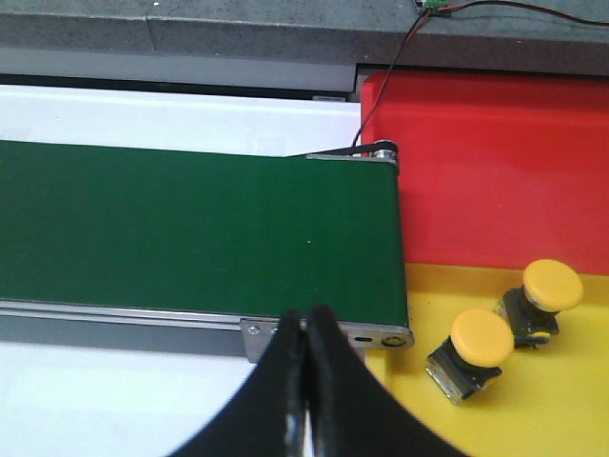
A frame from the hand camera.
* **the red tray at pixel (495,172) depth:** 48 cm.
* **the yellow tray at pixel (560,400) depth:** 34 cm.
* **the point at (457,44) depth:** 48 cm.
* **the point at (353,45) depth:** 49 cm.
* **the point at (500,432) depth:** 33 cm.
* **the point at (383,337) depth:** 31 cm.
